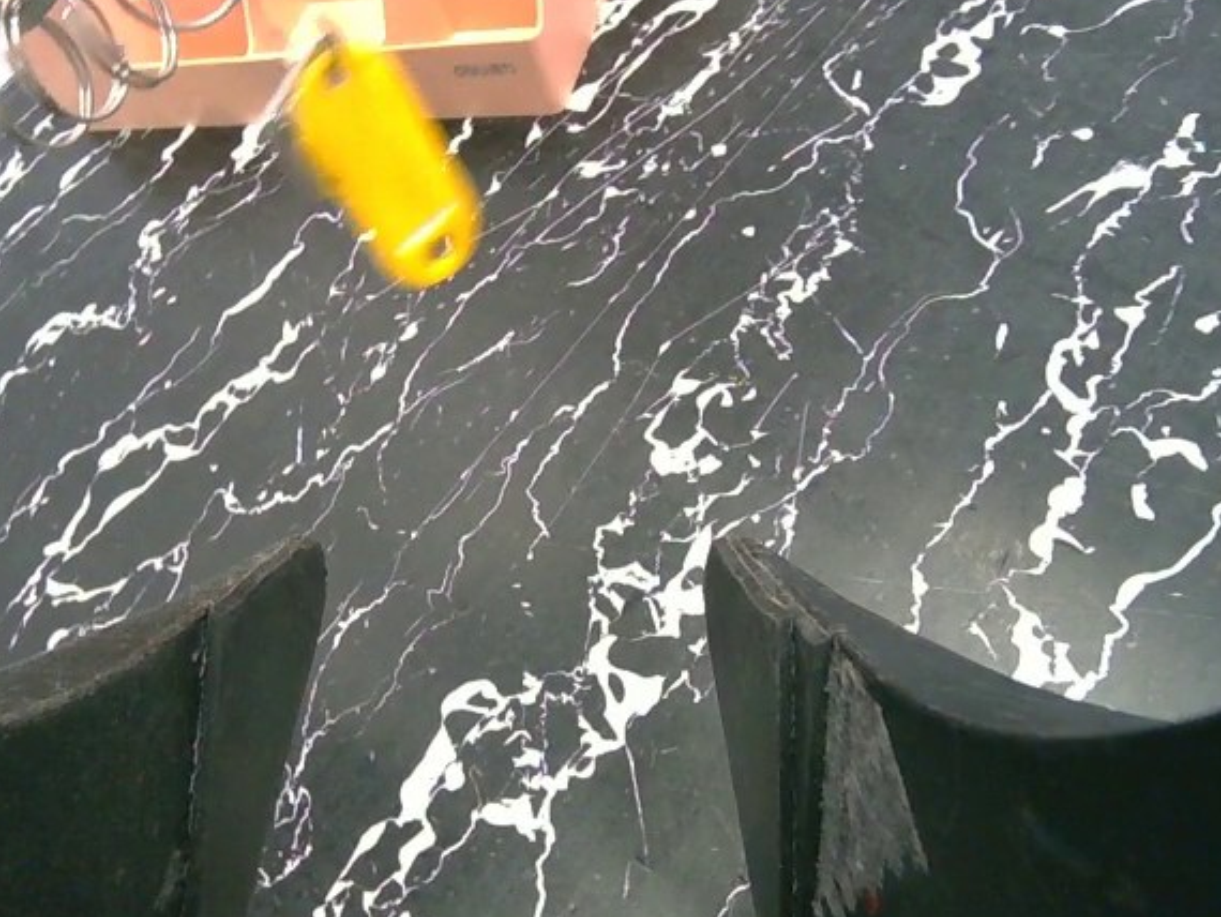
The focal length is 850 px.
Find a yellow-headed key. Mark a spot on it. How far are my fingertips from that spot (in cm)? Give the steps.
Where the fingertips would meet: at (512, 551), depth ≈ 14.9 cm
Yellow-headed key: at (382, 159), depth ≈ 14.9 cm
Ahead = object depth - fingertip depth = 14.9 - 14.9 = 0.0 cm
Right of the fingertips ≈ -2.3 cm
Down from the fingertips ≈ -6.9 cm
Straight-line distance = √(ahead² + right² + down²) = √(0.0² + (-2.3)² + (-6.9)²) = 7.3 cm
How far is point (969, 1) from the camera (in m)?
0.358
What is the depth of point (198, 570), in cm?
33.6
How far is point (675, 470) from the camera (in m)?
0.296
